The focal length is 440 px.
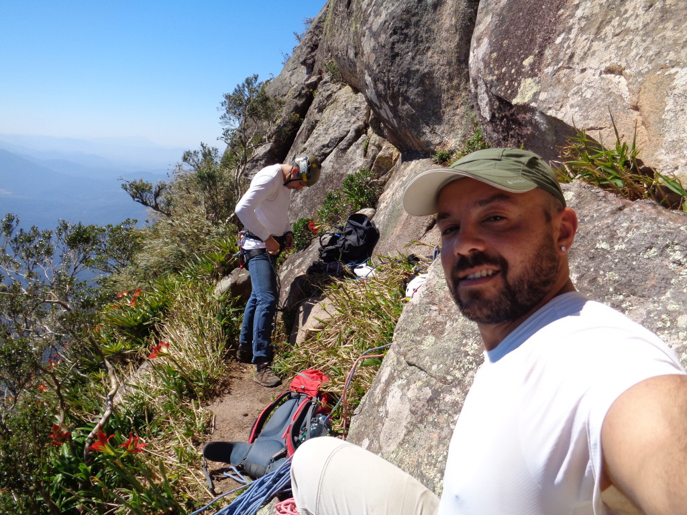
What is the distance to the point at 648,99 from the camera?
10.4ft

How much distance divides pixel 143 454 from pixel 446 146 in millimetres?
5235

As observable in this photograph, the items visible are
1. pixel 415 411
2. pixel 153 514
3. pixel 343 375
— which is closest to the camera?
pixel 415 411

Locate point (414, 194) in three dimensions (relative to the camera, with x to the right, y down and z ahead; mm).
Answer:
(290, -254, 1764)

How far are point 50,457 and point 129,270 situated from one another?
6.29 m

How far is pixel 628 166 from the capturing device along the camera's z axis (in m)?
3.05

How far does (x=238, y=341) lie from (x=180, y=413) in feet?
4.96

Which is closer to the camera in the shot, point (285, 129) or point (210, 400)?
point (210, 400)

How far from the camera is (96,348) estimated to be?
15.4ft

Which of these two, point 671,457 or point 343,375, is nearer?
point 671,457

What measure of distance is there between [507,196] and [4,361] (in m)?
4.61

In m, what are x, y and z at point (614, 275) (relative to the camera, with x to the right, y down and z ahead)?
(1.54, 0.10, 2.47)

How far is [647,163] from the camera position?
119 inches

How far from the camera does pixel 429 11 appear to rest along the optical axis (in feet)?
20.3

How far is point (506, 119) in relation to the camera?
15.0 feet

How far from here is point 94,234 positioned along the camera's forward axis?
379 inches

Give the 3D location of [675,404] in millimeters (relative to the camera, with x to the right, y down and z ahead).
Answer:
(608, 268, 795)

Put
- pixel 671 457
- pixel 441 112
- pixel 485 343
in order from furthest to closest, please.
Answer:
pixel 441 112 > pixel 485 343 > pixel 671 457

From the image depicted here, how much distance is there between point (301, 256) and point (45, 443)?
4.13m

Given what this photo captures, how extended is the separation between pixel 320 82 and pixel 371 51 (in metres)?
4.78

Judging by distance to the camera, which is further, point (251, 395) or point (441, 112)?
point (441, 112)

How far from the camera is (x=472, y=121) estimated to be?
235 inches

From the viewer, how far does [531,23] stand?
14.1ft
